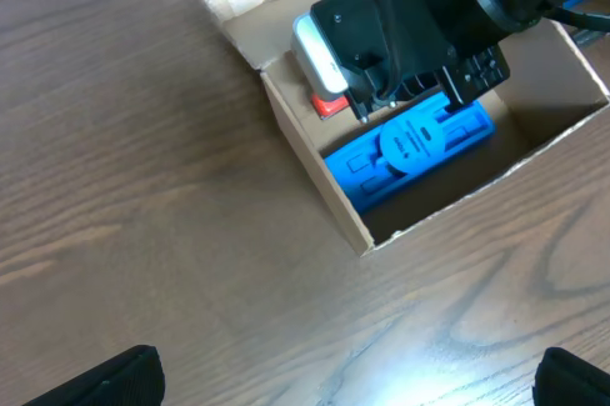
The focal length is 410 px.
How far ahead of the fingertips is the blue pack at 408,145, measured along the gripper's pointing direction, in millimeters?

~253 mm

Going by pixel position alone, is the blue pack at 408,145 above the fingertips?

yes

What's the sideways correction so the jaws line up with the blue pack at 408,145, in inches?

2.0 in to the right

